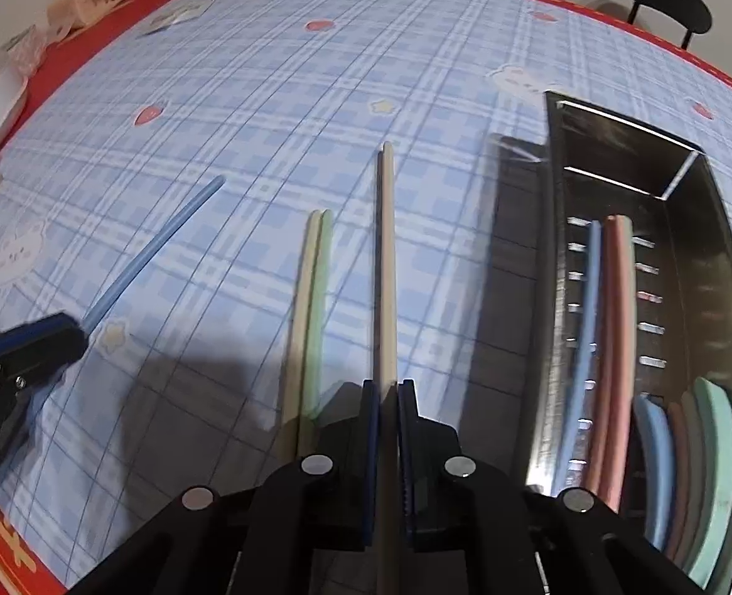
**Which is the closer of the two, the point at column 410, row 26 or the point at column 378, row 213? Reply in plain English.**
Of the point at column 410, row 26 and the point at column 378, row 213, the one in front from the camera's view is the point at column 378, row 213.

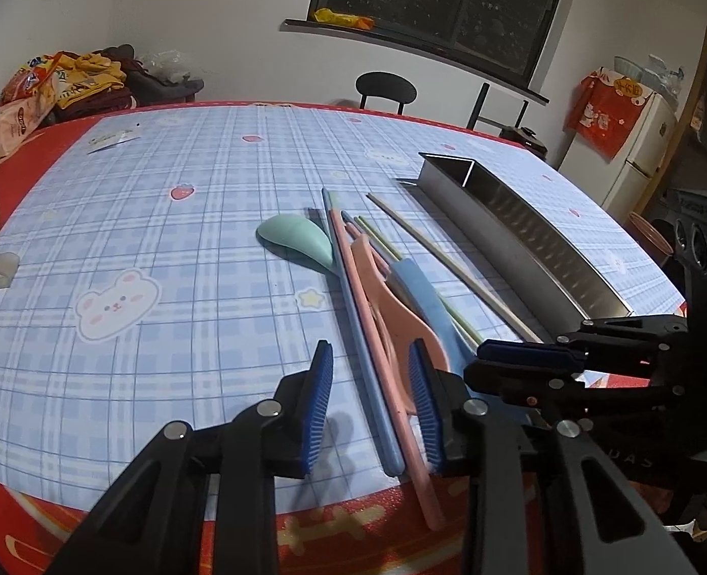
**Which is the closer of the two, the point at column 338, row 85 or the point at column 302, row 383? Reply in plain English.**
Of the point at column 338, row 85 and the point at column 302, row 383, the one in front from the camera's view is the point at column 302, row 383.

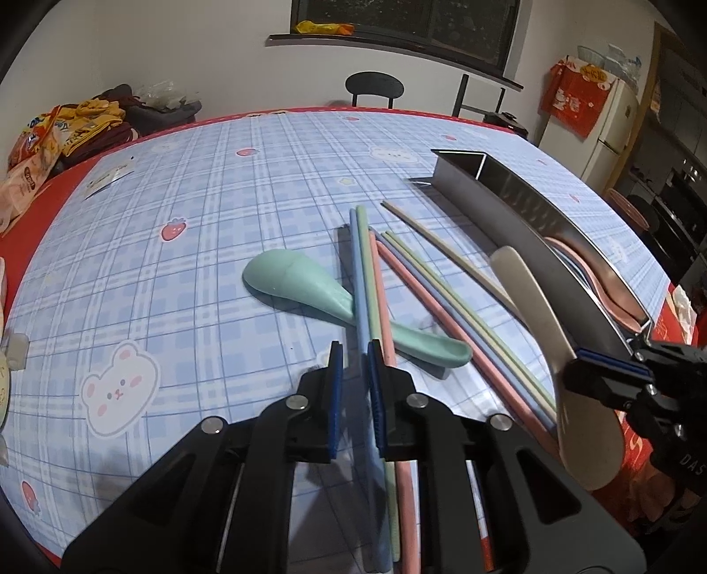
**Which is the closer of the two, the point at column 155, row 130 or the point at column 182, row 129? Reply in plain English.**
Of the point at column 155, row 130 and the point at column 182, row 129, the one in front from the camera's view is the point at column 182, row 129.

